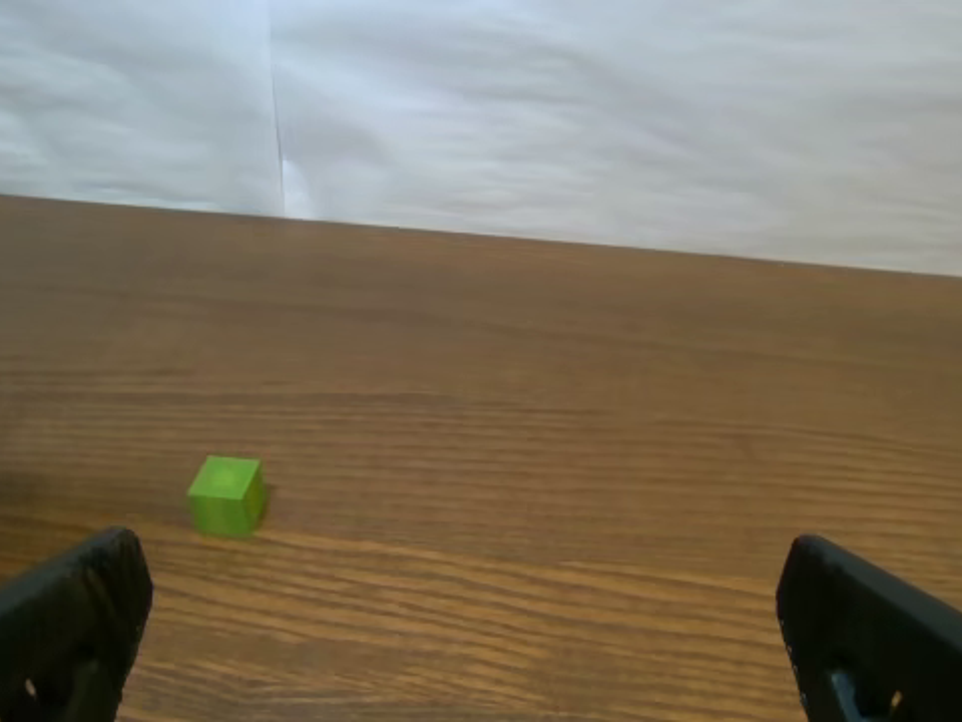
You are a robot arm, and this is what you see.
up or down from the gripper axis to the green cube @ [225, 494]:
down
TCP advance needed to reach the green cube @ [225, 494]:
16.7 cm
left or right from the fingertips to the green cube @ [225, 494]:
left
